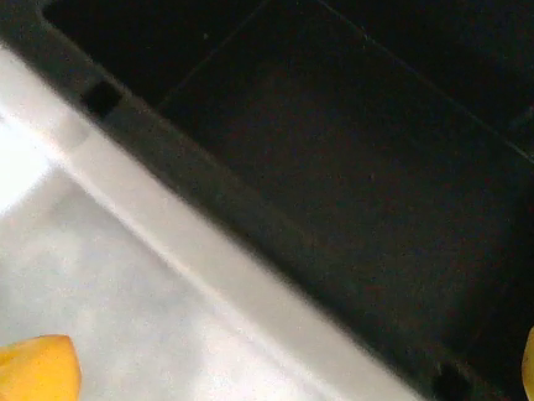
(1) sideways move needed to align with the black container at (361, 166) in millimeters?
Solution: The side-to-side move that centers the gripper on the black container at (361, 166) is 25 millimeters right.
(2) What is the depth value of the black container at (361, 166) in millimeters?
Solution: The distance from the camera to the black container at (361, 166) comes out to 183 millimeters.
